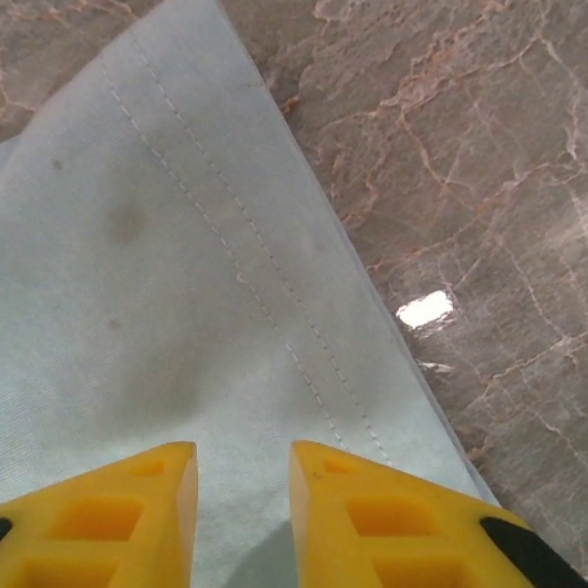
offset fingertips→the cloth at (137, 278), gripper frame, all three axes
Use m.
Looks like 0.022 meters to the left, 0.027 meters up and 0.024 meters forward.
